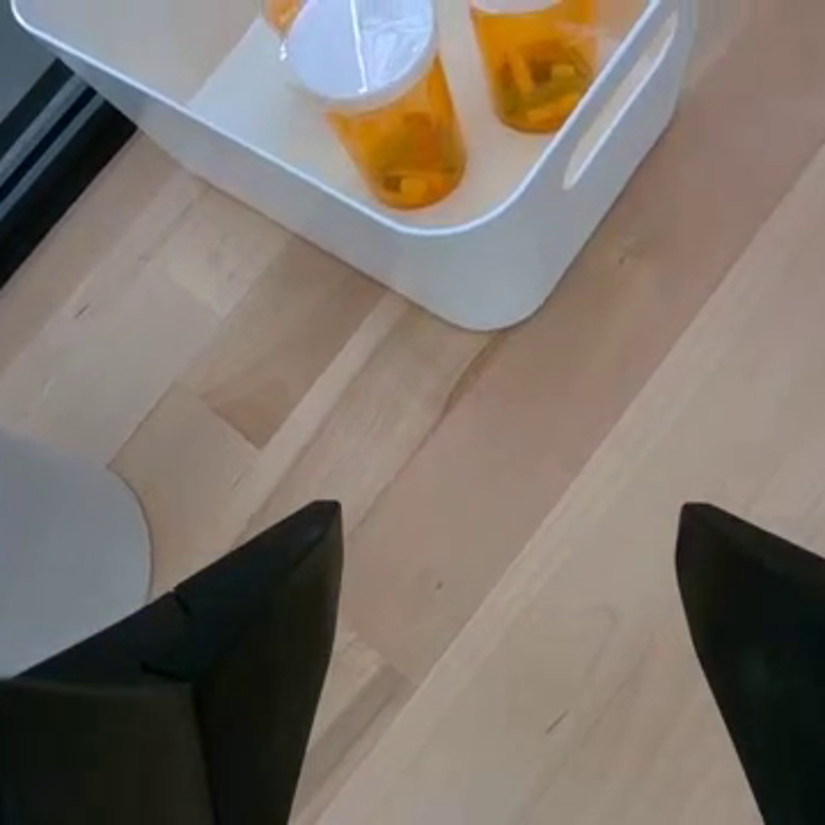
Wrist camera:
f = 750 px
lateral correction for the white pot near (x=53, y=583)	left by 121 mm
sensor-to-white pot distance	212 mm
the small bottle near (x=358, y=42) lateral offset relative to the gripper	left by 35 mm
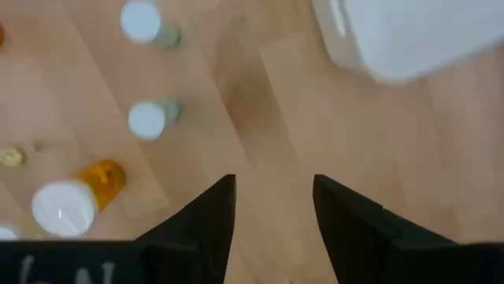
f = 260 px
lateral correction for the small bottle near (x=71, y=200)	left by 137 mm
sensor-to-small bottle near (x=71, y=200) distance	178 mm
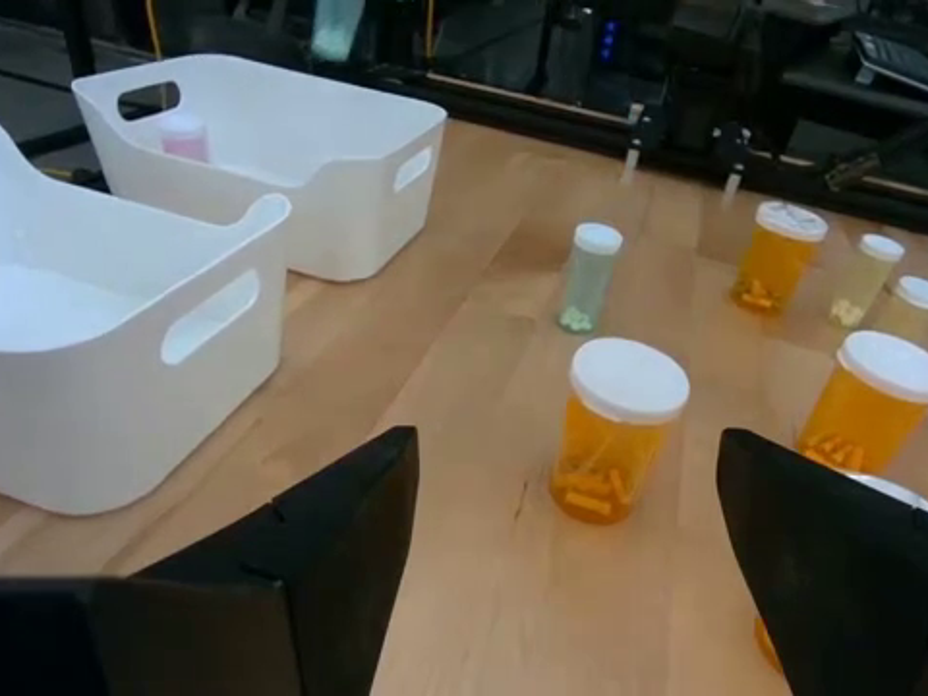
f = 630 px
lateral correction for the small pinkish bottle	left by 207 mm
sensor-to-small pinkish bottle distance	374 mm
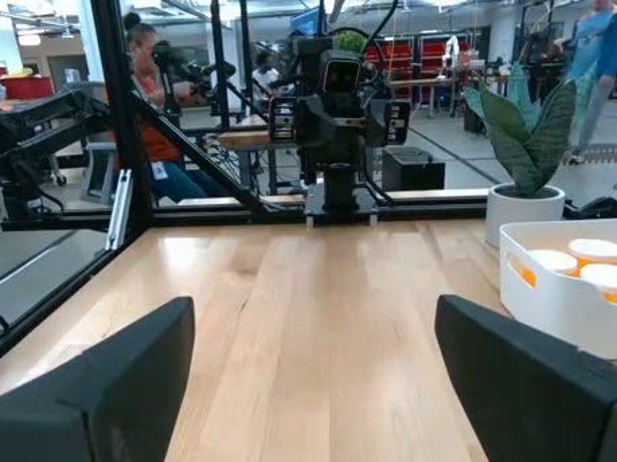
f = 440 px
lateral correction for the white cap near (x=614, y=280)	right by 267 mm
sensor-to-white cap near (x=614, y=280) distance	362 mm
